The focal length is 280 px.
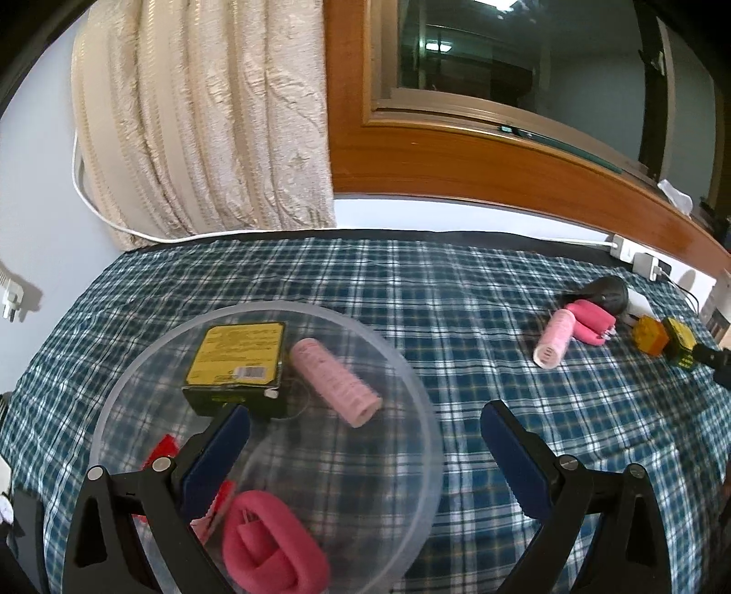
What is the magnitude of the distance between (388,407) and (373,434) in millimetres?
22

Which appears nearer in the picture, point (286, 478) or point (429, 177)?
point (286, 478)

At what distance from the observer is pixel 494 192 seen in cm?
36.4

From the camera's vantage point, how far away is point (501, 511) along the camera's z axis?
0.125m

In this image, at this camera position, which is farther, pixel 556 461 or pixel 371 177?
pixel 371 177

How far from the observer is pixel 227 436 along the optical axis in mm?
85

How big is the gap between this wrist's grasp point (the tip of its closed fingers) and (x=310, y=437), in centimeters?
6.7

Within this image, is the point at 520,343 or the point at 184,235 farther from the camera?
the point at 184,235

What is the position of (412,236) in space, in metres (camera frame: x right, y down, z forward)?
(0.065, -0.124, 0.395)

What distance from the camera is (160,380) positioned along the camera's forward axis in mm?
187

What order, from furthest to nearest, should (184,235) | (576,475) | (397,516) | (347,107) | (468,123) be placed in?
1. (184,235)
2. (468,123)
3. (347,107)
4. (397,516)
5. (576,475)

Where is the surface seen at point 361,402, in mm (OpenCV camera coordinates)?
(-4, 49, 164)

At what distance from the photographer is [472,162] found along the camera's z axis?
336mm

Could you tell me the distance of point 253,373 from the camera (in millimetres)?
159

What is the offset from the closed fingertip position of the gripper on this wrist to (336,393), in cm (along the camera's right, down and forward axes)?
(-1.9, 1.0, 4.0)

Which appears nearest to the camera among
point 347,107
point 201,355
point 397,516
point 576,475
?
point 576,475

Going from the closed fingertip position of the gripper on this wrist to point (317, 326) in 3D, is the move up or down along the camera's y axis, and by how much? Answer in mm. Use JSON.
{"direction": "up", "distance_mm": 31}

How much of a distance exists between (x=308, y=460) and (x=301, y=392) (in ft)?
0.173

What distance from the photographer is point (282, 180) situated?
0.345 m

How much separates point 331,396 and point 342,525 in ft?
0.264

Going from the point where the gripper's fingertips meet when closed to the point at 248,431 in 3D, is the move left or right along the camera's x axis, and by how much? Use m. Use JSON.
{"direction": "left", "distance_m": 0.049}

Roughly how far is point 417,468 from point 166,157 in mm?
475

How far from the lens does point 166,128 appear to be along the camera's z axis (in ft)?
0.795

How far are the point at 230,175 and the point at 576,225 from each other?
1.873ft

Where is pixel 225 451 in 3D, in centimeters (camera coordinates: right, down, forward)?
(-5.0, 4.5, 8.2)

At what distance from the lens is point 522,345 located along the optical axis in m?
0.231

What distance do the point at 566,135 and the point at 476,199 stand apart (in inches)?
11.26
